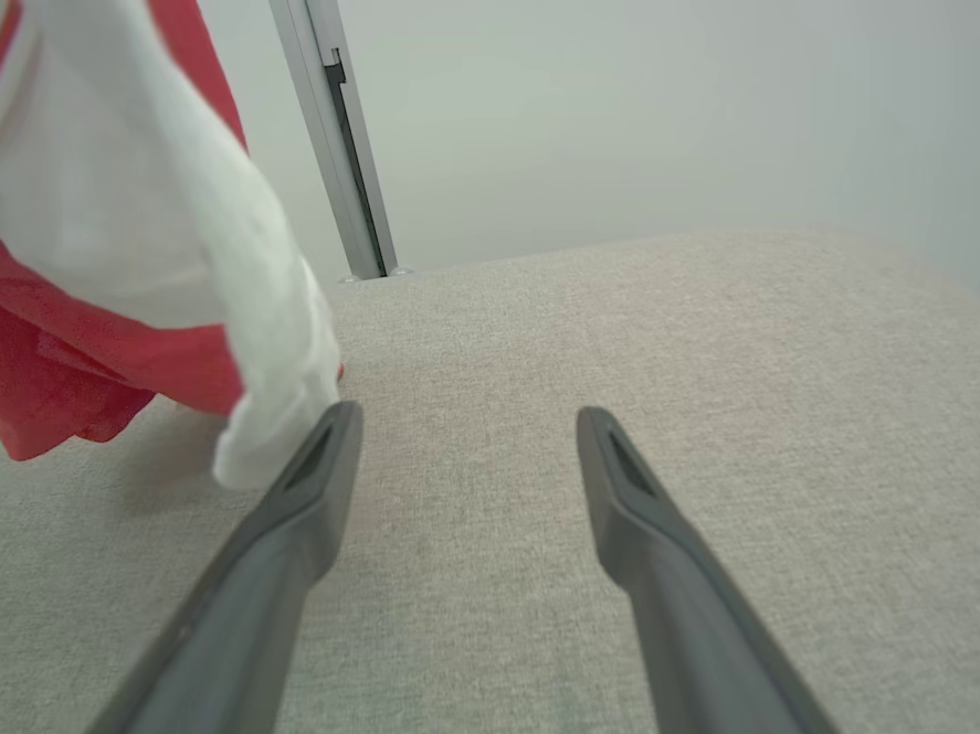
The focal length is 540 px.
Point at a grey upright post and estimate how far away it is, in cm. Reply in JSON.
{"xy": [335, 144], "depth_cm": 64.5}
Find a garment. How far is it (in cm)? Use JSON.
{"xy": [70, 221], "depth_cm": 11.1}
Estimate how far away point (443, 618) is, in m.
0.184
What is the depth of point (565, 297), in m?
0.353
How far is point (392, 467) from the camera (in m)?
0.240
